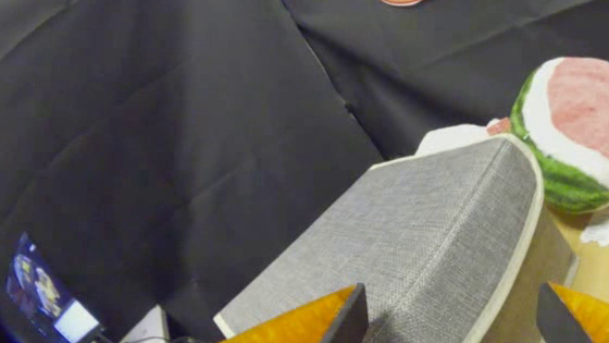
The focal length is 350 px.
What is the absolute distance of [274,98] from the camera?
3.408ft

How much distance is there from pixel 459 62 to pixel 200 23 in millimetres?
799

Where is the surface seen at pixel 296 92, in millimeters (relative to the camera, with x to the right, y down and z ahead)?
(-34, -267, 1046)

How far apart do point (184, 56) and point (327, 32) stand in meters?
0.46

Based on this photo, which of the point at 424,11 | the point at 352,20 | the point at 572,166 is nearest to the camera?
the point at 572,166

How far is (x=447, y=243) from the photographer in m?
0.18

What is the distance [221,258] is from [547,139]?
38.62 inches

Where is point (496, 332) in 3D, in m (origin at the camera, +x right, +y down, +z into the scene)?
(0.116, 0.135, 0.195)

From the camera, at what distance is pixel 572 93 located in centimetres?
30.1

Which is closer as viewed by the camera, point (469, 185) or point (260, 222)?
point (469, 185)

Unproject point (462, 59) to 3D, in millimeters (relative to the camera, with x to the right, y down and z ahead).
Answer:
(345, -293, 695)

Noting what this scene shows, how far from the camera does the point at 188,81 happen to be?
0.99 metres

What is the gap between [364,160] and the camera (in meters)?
1.08

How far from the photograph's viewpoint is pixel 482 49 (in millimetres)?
642

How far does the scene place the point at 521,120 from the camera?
350 millimetres

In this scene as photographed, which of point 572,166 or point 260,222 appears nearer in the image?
point 572,166

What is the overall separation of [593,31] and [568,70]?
0.25 meters

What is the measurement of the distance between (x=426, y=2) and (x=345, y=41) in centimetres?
29.5

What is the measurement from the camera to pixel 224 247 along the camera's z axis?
1.05 m

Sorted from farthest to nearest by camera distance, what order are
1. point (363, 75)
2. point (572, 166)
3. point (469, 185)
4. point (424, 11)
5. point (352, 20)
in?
1. point (363, 75)
2. point (352, 20)
3. point (424, 11)
4. point (572, 166)
5. point (469, 185)

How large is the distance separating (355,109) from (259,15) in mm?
470

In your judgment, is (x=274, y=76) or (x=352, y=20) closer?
(x=352, y=20)

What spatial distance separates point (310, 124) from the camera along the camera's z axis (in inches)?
41.64
